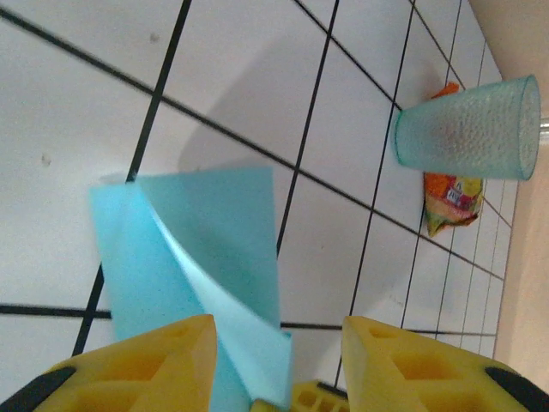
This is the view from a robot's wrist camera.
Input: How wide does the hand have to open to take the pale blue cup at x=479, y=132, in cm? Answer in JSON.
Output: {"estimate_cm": 6.6}
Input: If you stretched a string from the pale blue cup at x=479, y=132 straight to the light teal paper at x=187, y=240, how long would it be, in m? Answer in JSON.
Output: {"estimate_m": 0.219}
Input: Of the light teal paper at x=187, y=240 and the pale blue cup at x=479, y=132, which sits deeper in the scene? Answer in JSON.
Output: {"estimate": "pale blue cup"}
